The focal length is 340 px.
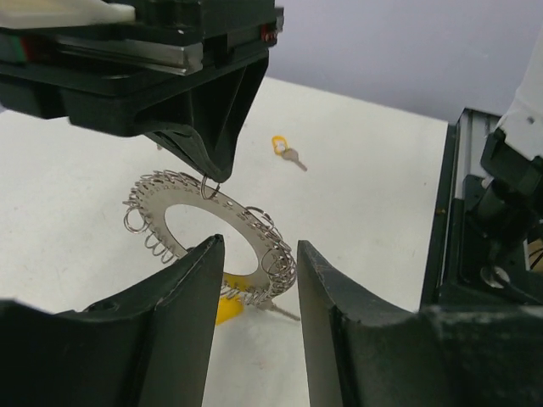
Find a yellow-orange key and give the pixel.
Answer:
(281, 146)

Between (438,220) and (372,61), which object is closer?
(438,220)

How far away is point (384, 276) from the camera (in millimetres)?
368

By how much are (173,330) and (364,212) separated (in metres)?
0.38

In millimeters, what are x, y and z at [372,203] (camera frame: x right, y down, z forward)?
(138, -6, 447)

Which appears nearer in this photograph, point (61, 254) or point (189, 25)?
point (189, 25)

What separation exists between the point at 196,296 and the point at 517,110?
330 millimetres

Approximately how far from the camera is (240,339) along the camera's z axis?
0.31 m

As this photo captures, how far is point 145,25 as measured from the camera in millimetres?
82

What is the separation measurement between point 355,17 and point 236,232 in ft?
1.51

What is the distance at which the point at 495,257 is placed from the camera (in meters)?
0.38

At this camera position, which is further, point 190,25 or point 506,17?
point 506,17

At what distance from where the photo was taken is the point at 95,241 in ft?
1.26

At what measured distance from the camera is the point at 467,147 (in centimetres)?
55.0

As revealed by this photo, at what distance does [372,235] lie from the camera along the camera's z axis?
0.41 metres

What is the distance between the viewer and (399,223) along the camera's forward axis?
42.3 cm

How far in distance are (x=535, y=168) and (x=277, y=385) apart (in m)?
0.30

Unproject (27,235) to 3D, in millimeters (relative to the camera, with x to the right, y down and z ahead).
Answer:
(-284, 33, 387)
